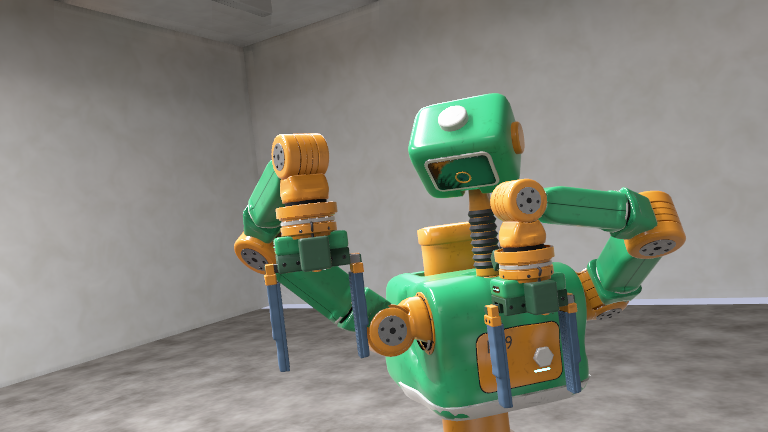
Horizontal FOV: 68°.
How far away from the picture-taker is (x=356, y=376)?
14.455 ft

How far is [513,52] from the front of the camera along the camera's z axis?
6.48 metres

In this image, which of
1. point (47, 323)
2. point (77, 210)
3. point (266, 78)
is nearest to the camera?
point (47, 323)

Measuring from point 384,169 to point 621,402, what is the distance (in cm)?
474.2

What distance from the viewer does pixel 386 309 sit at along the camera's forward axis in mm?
817

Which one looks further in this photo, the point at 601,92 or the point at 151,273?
the point at 151,273

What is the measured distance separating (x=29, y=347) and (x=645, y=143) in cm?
658.7

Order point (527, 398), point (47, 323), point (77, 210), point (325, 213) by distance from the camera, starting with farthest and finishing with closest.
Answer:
point (77, 210) → point (47, 323) → point (527, 398) → point (325, 213)

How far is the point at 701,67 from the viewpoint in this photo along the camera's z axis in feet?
18.18

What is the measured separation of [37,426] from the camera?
161.53 inches

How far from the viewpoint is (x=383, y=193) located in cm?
752.1

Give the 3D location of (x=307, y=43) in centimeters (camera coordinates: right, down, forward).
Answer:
(-108.1, -243.7, 798.3)

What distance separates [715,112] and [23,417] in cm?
663.9

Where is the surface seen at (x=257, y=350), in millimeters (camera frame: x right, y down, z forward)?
(-1276, 1357, 5700)

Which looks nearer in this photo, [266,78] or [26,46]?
[26,46]

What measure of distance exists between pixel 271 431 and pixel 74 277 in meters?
3.79

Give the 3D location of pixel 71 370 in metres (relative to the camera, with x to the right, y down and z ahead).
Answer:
(-3.202, 1.583, 5.790)

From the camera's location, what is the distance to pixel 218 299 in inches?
305.52

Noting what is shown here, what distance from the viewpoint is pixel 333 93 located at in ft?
25.65

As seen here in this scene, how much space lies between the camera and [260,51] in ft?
27.70

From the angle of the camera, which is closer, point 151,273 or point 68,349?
point 68,349

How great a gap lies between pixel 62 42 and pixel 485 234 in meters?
6.78

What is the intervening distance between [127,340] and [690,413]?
19.124 ft
